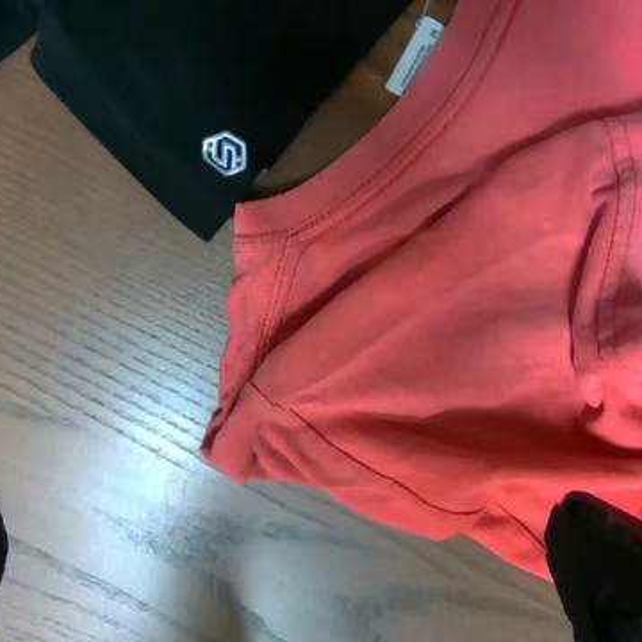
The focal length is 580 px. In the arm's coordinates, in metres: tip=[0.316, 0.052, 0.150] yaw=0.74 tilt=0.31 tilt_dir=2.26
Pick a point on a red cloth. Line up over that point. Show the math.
Red cloth: at (535, 291)
Spot straight below the gripper: (269, 344)
Gap right in the picture ≈ 0.112 m
Gap up in the picture ≈ 0.025 m
Picture right, in the arm's axes = (cos(yaw), sin(yaw)) = (cos(0.74), sin(0.74)) = (0.738, 0.674)
Picture up, in the arm's axes = (-sin(yaw), cos(yaw)) = (-0.674, 0.738)
Move = gap right × picture right + gap up × picture up = 0.112 × (0.738, 0.674) + 0.025 × (-0.674, 0.738) = (0.066, 0.094) m
New position = tip + move = (0.316, 0.052) + (0.066, 0.094) = (0.382, 0.146) m
Distance to move = √(0.066² + 0.094²) = 0.115 m
Lined up already (within 0.02 m)? 0.115 ≥ 0.02, so no
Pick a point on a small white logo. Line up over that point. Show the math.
Small white logo: at (223, 148)
Spot straight below the gripper: (269, 344)
Gap right in the picture ≈ -0.019 m
Gap up in the picture ≈ 0.081 m
Picture right, in the arm's axes = (cos(yaw), sin(yaw)) = (cos(0.74), sin(0.74)) = (0.738, 0.674)
Picture up, in the arm's axes = (-sin(yaw), cos(yaw)) = (-0.674, 0.738)
Move = gap right × picture right + gap up × picture up = -0.019 × (0.738, 0.674) + 0.081 × (-0.674, 0.738) = (-0.069, 0.047) m
New position = tip + move = (0.316, 0.052) + (-0.069, 0.047) = (0.247, 0.099) m
Distance to move = √((-0.069)² + 0.047²) = 0.083 m
Lined up already (within 0.02 m)? 0.083 ≥ 0.02, so no
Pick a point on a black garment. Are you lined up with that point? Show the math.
Black garment: at (172, 72)
Spot straight below the gripper: (269, 344)
Gap right in the picture ≈ -0.039 m
Gap up in the picture ≈ 0.110 m
Picture right, in the arm's axes = (cos(yaw), sin(yaw)) = (cos(0.74), sin(0.74)) = (0.738, 0.674)
Picture up, in the arm's axes = (-sin(yaw), cos(yaw)) = (-0.674, 0.738)
Move = gap right × picture right + gap up × picture up = -0.039 × (0.738, 0.674) + 0.110 × (-0.674, 0.738) = (-0.103, 0.055) m
New position = tip + move = (0.316, 0.052) + (-0.103, 0.055) = (0.213, 0.107) m
Distance to move = √((-0.103)² + 0.055²) = 0.117 m
Lined up (within 0.02 m)? 0.117 ≥ 0.02, so no
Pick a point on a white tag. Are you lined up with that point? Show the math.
White tag: at (421, 45)
Spot straight below the gripper: (269, 344)
Gap right in the picture ≈ 0.062 m
Gap up in the picture ≈ 0.124 m
Picture right, in the arm's axes = (cos(yaw), sin(yaw)) = (cos(0.74), sin(0.74)) = (0.738, 0.674)
Picture up, in the arm's axes = (-sin(yaw), cos(yaw)) = (-0.674, 0.738)
Move = gap right × picture right + gap up × picture up = 0.062 × (0.738, 0.674) + 0.124 × (-0.674, 0.738) = (-0.038, 0.133) m
New position = tip + move = (0.316, 0.052) + (-0.038, 0.133) = (0.278, 0.185) m
Distance to move = √((-0.038)² + 0.133²) = 0.138 m
Lined up (within 0.02 m)? 0.138 ≥ 0.02, so no
